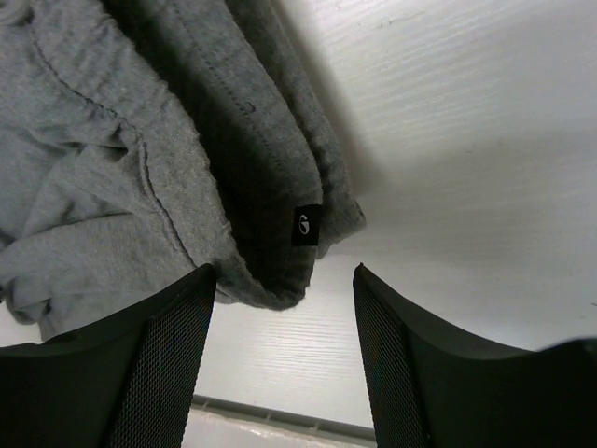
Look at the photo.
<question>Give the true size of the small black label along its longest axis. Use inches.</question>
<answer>The longest side of the small black label is approximately 0.7in.</answer>
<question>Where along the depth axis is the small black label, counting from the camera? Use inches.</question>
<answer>Looking through the camera, the small black label is about 6.4in away.</answer>
